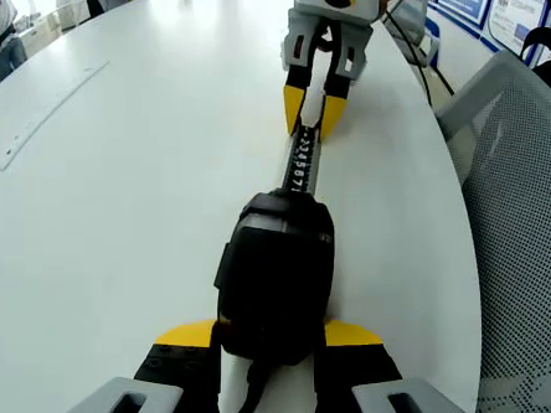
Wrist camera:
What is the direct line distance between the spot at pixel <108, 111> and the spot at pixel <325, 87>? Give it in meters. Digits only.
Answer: 0.282
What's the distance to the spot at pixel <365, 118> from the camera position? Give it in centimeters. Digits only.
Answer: 29.9
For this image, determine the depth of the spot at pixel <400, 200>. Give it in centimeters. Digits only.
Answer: 23.0
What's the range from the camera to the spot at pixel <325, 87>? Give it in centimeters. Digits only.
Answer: 24.2
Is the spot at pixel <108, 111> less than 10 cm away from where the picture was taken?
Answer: No
